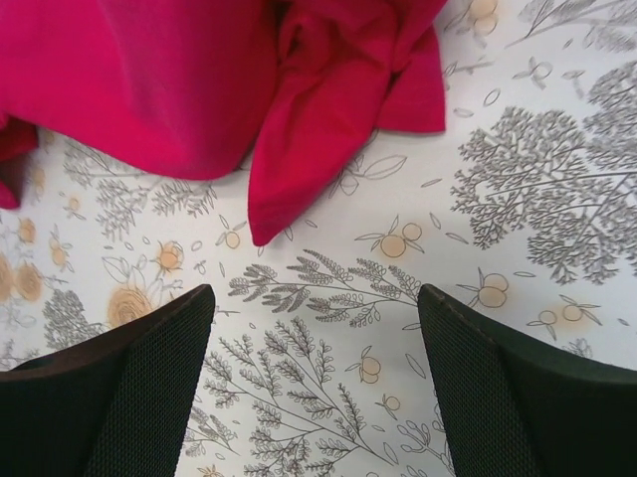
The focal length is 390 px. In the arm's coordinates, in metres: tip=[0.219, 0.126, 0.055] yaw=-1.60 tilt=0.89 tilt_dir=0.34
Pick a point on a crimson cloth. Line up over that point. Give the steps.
Crimson cloth: pixel (169, 84)
Where the gripper would land: (353, 276)
Gap right in the image ≈ -0.047 m
Gap up in the image ≈ 0.078 m
Image right, in the arm's axes = (cos(yaw), sin(yaw)) = (cos(-1.60), sin(-1.60)) = (-0.029, -1.000)
Image up, in the arm's axes = (-sin(yaw), cos(yaw)) = (1.000, -0.029)
Move = gap right × image right + gap up × image up = -0.047 × (-0.029, -1.000) + 0.078 × (1.000, -0.029) = (0.079, 0.045) m
Target = tip + move = (0.219, 0.126) + (0.079, 0.045) = (0.298, 0.171) m
Distance to move = √(0.079² + 0.045²) = 0.091 m
Lined up to begin with (within 0.02 m)? 0.091 ≥ 0.02, so no
